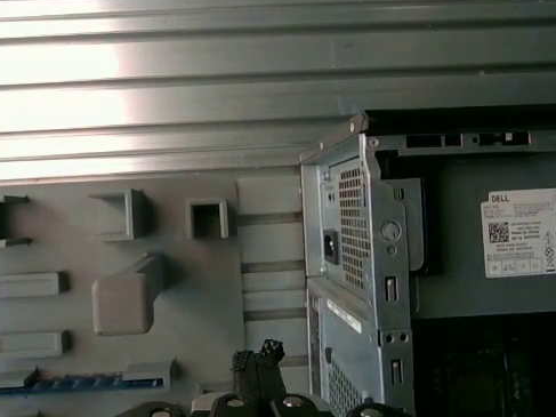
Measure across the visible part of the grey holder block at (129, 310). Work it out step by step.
Physical size ≈ 3.2 cm
Edges: (127, 270), (131, 334)
Size in pixels = √((131 - 127)² + (334 - 270)²) = 64 px
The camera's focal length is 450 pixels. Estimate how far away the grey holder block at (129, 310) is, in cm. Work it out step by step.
Distance = focal length · physical size / size in pixels = 450 · 3.2 / 64 = 22.5 cm
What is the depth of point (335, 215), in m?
0.33
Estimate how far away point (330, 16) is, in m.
0.39
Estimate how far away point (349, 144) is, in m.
0.25
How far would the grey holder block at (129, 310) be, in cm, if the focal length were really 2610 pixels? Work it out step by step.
Distance = focal length · physical size / size in pixels = 2610 · 3.2 / 64 = 130.5 cm
